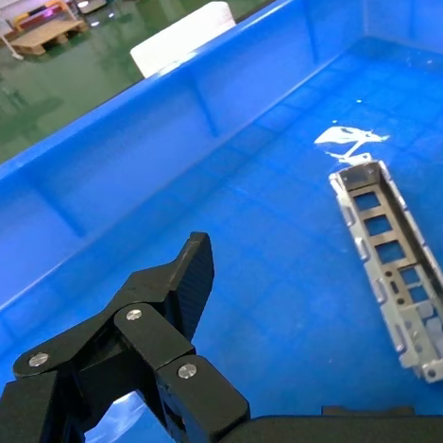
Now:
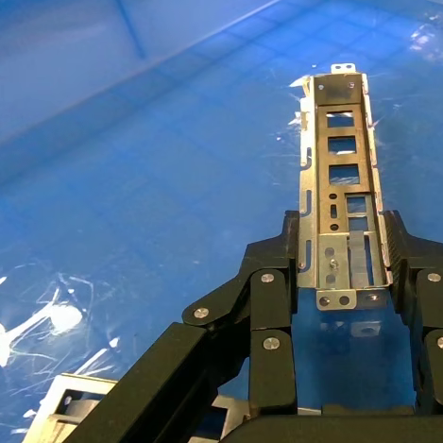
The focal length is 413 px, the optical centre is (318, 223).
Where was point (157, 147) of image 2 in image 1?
[243, 220]
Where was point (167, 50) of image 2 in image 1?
[235, 126]
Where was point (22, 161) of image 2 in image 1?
[130, 239]
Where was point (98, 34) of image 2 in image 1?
[182, 123]
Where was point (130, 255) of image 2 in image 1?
[239, 321]
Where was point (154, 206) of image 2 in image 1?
[251, 276]
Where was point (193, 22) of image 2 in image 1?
[255, 99]
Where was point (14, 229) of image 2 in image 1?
hidden
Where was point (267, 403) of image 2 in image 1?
on the gripper
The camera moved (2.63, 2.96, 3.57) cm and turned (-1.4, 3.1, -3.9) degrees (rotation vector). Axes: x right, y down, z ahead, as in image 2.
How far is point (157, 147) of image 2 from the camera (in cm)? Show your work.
Match in image 1: (243, 220)
Lens distortion: small
With the camera's turn undone = (243, 220) rotated by (1.4, -3.1, 3.9) degrees = (220, 204)
Parallax in x = 220 − 157 = 63 px
Pixels from centre = 220 − 318 = -98 px
Depth = (focal length × move right − pixels from centre × move ahead) / parallax = (413 × 2.63 − (-98) × 3.57) / 63 = (1086.19 − (-349.86)) / 63 = 1436.05 / 63 = 22.8 cm
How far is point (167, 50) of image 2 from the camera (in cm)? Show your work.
Match in image 1: (235, 126)
Lens distortion: small
With the camera's turn undone = (235, 126) rotated by (1.4, -3.1, 3.9) degrees = (218, 108)
Parallax in y = 108 − 50 = 58 px
Pixels from centre = 108 − 223 = -115 px
Depth = (focal length × move down − pixels from centre × move ahead) / parallax = (413 × 2.96 − (-115) × 3.57) / 58 = (1222.48 − (-410.55)) / 58 = 1633.03 / 58 = 28.2 cm
